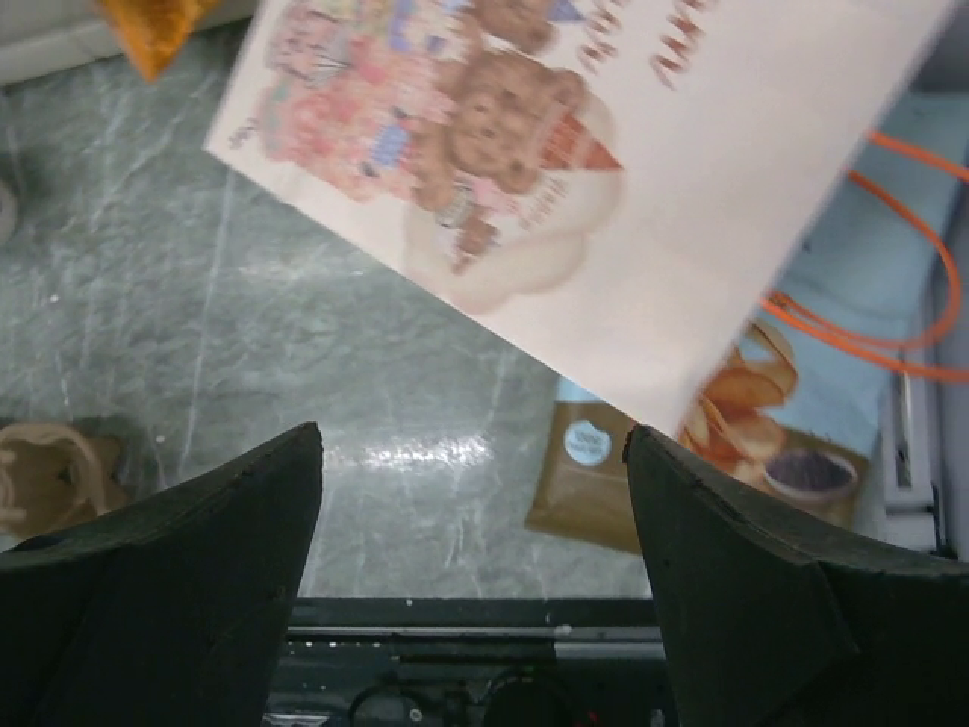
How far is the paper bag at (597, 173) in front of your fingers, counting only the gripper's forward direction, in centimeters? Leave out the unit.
14
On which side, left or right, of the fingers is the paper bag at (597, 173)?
right
